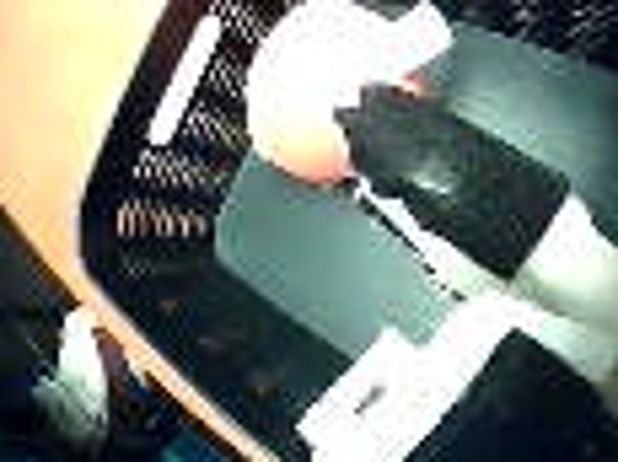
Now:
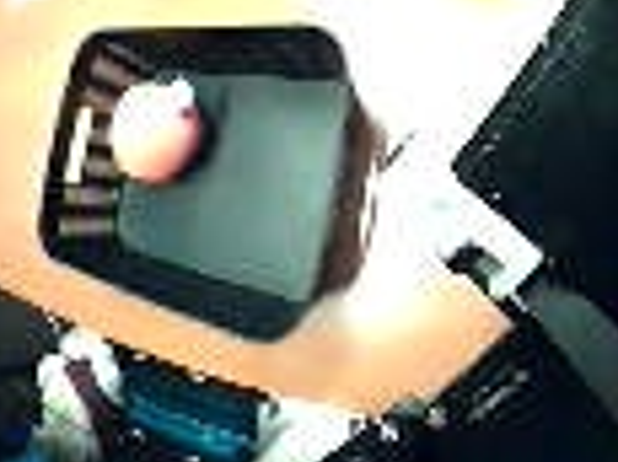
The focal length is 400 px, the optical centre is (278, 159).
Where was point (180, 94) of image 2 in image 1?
[427, 29]
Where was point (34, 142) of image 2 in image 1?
[121, 64]
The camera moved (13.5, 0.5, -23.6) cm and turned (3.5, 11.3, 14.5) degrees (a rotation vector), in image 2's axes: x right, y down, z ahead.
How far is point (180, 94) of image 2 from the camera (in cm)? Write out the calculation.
Same point in image 1: (427, 29)
Lens distortion: too large to triangulate
Depth by eye ≈ 45.7 cm
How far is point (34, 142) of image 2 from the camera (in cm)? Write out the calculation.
Same point in image 1: (121, 64)
Lens distortion: too large to triangulate
Depth by eye ≈ 71.0 cm
